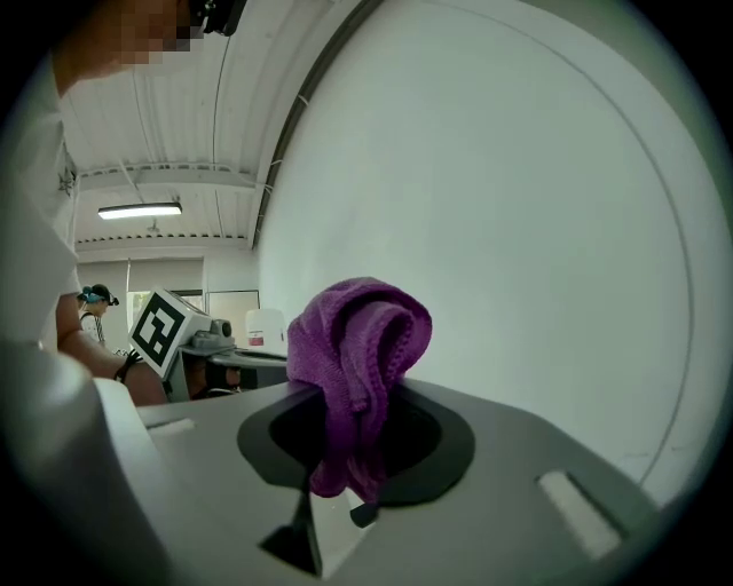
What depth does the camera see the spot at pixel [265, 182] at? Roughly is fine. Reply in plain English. I'd say 1.6 metres.
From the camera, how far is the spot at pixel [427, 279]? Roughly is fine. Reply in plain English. Maybe 0.3 metres.
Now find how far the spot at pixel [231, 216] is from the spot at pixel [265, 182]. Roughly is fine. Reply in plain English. The distance is about 1.3 metres.
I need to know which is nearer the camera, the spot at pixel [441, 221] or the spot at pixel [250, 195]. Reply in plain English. Closer: the spot at pixel [441, 221]
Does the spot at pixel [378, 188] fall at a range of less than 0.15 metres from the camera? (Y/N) N
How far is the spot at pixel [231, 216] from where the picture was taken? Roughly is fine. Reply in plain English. The depth is 2.3 metres.
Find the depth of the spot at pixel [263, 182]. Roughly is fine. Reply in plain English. The camera is 1.6 metres from the spot at pixel [263, 182].
